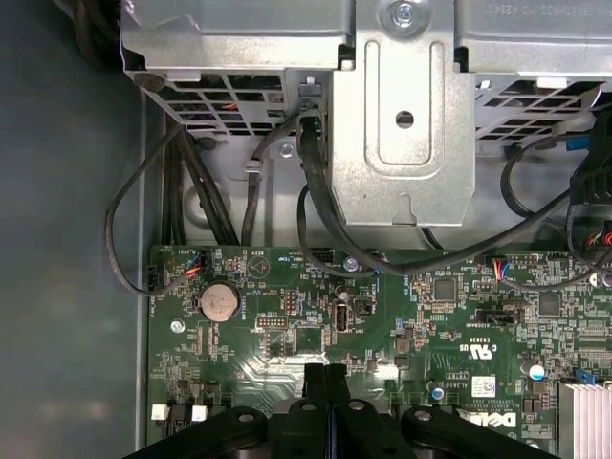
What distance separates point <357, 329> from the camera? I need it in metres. 0.207 metres
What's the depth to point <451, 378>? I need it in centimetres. 20.6 centimetres
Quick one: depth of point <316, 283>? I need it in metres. 0.208 metres
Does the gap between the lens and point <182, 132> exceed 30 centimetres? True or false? False
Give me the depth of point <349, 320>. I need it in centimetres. 20.7 centimetres
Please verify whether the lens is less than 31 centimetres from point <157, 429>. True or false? True
